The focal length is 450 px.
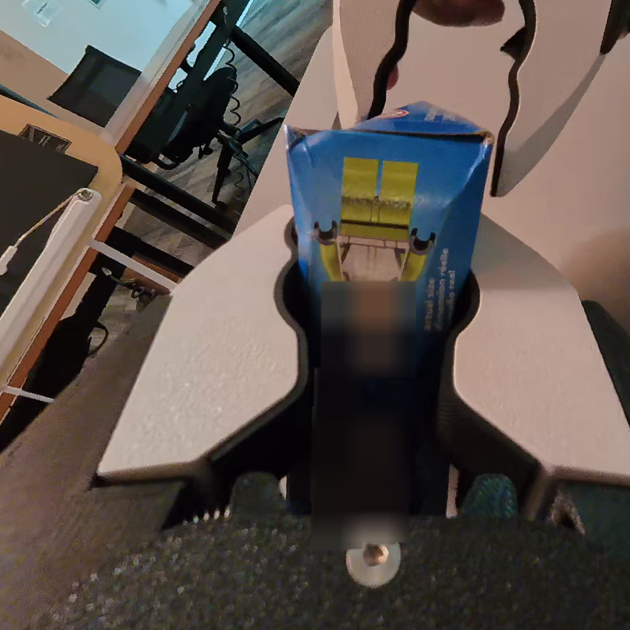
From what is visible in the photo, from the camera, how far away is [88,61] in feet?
8.126

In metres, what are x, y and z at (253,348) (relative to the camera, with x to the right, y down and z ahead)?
(-0.010, 0.005, 0.084)

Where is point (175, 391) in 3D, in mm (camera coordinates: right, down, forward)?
(-21, 11, 78)

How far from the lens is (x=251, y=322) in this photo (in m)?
0.089

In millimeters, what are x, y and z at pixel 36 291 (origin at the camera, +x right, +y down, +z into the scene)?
(-224, -26, 418)

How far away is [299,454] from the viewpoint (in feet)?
0.268

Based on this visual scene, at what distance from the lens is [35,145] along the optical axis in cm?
45.3

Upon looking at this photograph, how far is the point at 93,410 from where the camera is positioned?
0.077 m

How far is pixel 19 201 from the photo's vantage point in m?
0.438

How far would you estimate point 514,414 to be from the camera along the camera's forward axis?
6.8cm

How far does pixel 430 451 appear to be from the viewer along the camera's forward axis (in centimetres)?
10.2

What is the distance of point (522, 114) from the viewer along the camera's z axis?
0.130 m
